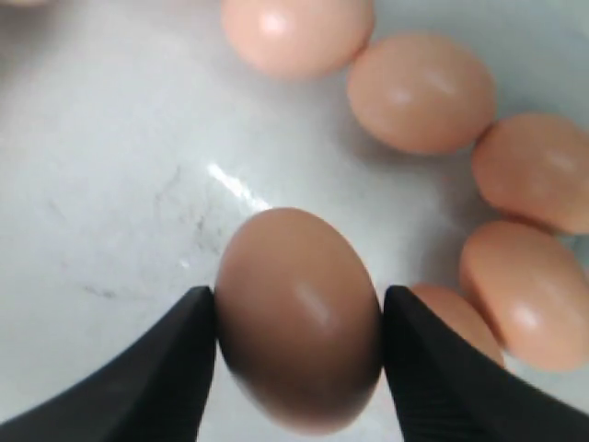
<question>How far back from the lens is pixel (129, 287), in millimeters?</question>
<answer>176 mm</answer>
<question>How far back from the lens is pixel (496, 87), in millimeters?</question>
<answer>222 mm</answer>
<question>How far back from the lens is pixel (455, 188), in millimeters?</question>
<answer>209 mm</answer>
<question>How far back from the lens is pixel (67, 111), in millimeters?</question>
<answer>181 mm</answer>
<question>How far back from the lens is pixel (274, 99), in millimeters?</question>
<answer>194 mm</answer>
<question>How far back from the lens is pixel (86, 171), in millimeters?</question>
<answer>180 mm</answer>
